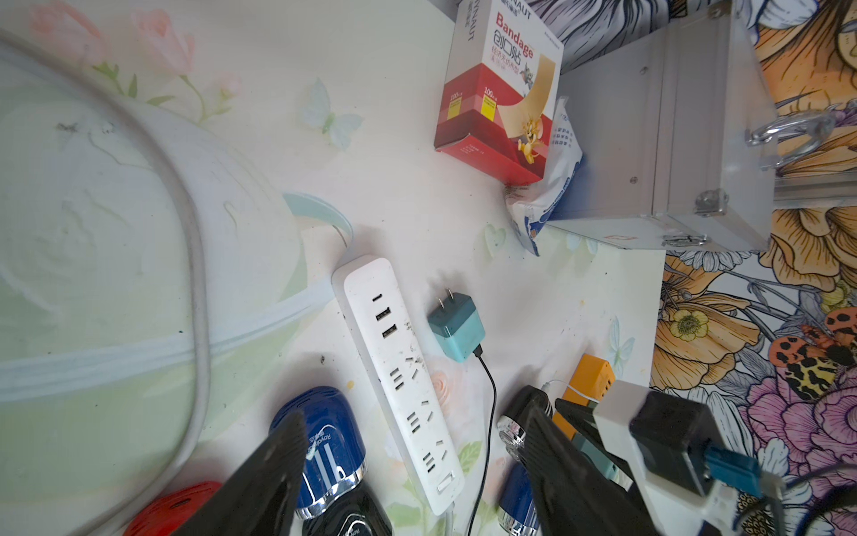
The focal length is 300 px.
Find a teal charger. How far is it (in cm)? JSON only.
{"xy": [453, 320], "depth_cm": 26.8}
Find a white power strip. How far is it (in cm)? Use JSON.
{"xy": [364, 280], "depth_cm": 21.3}
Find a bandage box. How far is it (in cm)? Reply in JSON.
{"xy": [507, 51], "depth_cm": 25.5}
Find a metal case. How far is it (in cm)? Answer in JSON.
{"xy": [667, 103], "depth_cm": 25.4}
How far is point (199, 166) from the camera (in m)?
0.177
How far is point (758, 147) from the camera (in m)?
0.287
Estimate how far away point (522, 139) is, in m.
0.271
